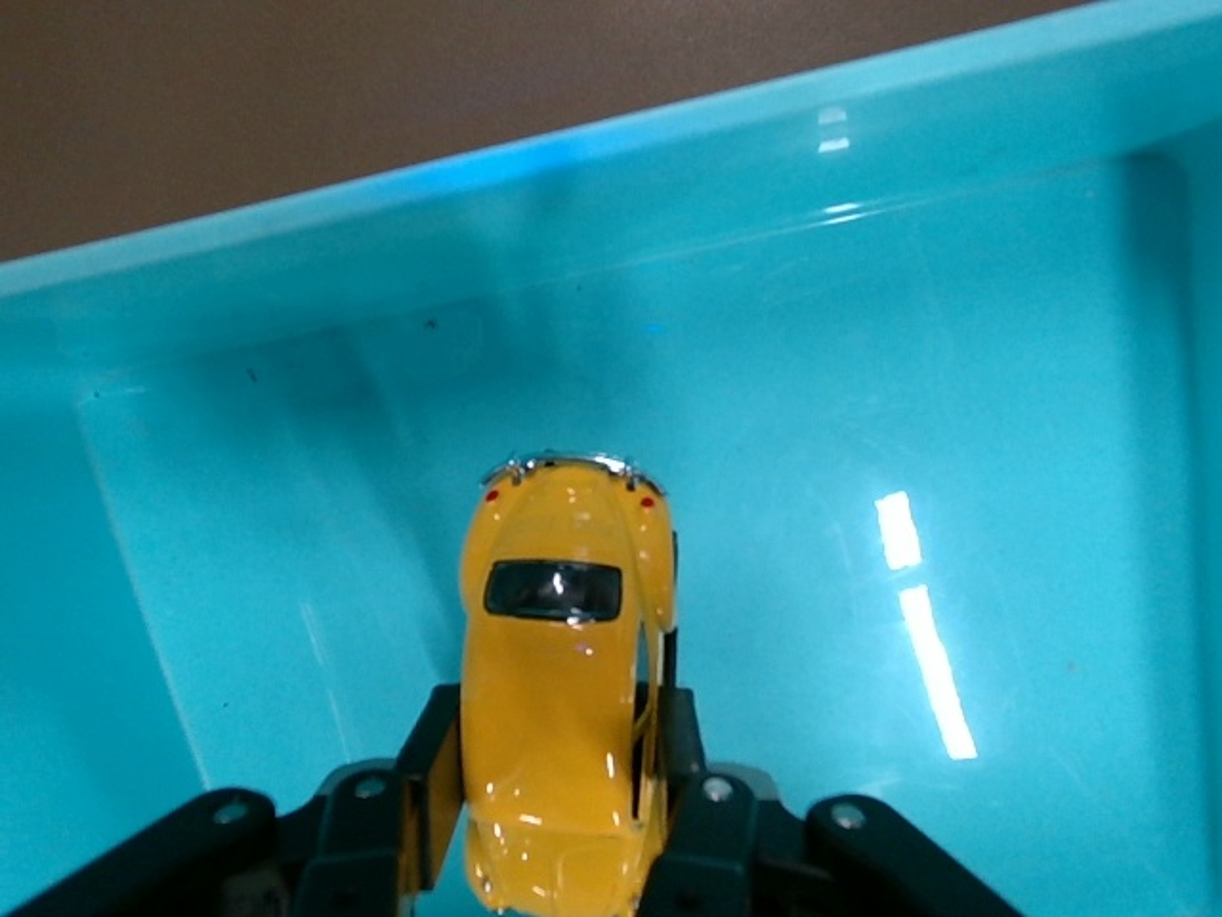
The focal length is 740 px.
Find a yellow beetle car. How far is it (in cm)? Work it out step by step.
Position in the image: (566, 577)
Endpoints: (463, 684), (657, 684)
Span in the image = 657 − 463 = 194 px
True span ≈ 3.8 cm
Distance from the camera = focal length × true span ÷ span in the image = 740 × 3.8 ÷ 194 = 14.5 cm
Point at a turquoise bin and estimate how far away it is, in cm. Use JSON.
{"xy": [888, 304], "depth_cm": 18.7}
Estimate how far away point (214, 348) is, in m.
0.199
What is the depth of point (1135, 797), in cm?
21.1
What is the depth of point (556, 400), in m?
0.198
